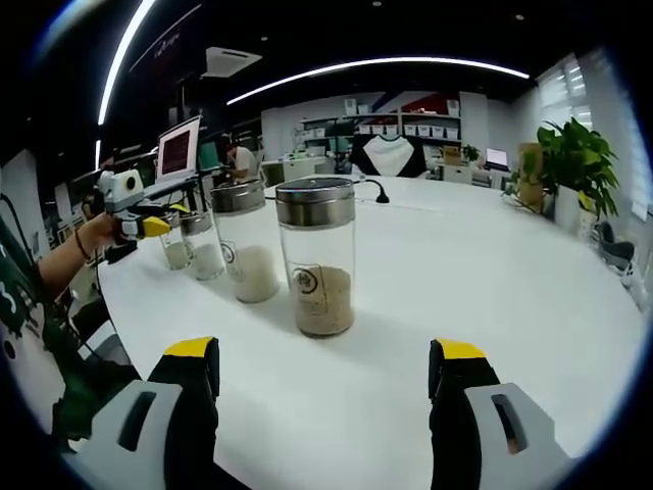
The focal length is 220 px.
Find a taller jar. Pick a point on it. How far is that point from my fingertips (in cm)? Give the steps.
Where the fingertips would meet: at (342, 332), depth ≈ 12.8 cm
Taller jar: at (316, 211), depth ≈ 12.5 cm
Forward = object depth - fingertip depth = 12.5 - 12.8 = -0.3 cm
Right of the fingertips ≈ -1.6 cm
Down from the fingertips ≈ -7.5 cm
Distance = sqrt(forward^2 + right^2 + down^2) = sqrt((-0.3)^2 + (-1.6)^2 + (-7.5)^2) = 7.7 cm
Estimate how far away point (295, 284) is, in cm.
15.4
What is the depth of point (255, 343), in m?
0.164
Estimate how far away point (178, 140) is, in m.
0.660
